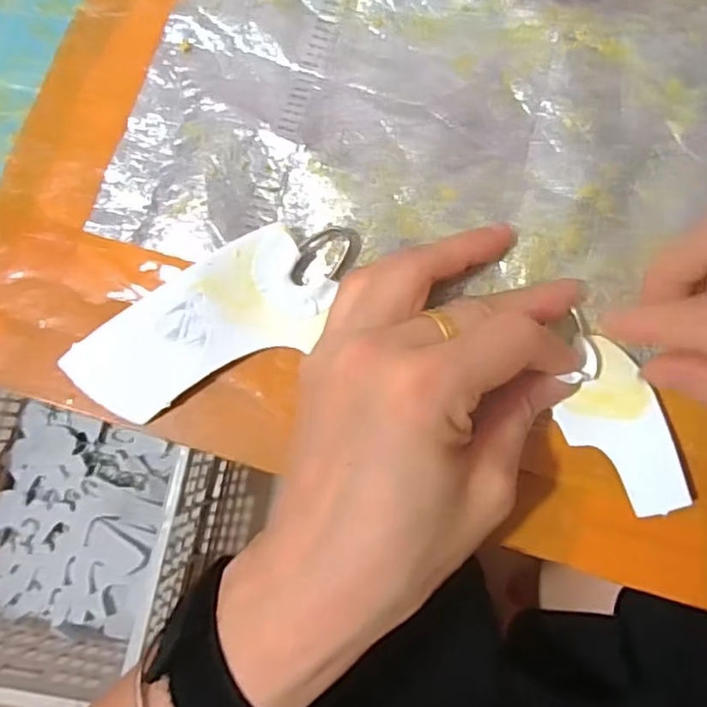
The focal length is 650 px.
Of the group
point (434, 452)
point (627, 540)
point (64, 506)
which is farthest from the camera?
point (64, 506)

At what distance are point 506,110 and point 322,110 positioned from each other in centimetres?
7.9

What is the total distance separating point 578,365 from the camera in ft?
0.801

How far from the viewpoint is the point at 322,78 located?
0.269m

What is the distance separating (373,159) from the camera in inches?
10.32

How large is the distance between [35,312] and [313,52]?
0.156 metres

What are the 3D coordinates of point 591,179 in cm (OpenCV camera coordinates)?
(10.0, -7.3, 25.6)

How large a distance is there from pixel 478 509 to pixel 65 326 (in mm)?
173

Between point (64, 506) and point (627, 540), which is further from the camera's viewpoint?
point (64, 506)

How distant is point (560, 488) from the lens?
0.822ft

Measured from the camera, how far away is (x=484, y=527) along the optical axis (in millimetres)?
213

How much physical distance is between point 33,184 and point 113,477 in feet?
2.143

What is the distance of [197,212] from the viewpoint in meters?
0.261

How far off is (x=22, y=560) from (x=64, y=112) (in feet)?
2.583

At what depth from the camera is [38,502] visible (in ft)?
2.929

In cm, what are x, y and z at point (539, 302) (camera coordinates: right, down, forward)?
(6.9, -2.0, 23.5)

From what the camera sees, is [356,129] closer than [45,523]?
Yes

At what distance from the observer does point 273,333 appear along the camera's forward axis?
0.837 feet

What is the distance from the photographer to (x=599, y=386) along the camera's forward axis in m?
0.250

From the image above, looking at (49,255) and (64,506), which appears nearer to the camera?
(49,255)

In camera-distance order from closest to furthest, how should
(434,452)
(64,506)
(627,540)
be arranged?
(434,452), (627,540), (64,506)

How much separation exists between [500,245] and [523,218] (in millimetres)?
19

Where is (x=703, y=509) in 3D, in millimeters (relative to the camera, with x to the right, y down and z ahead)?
(133, 57, 247)
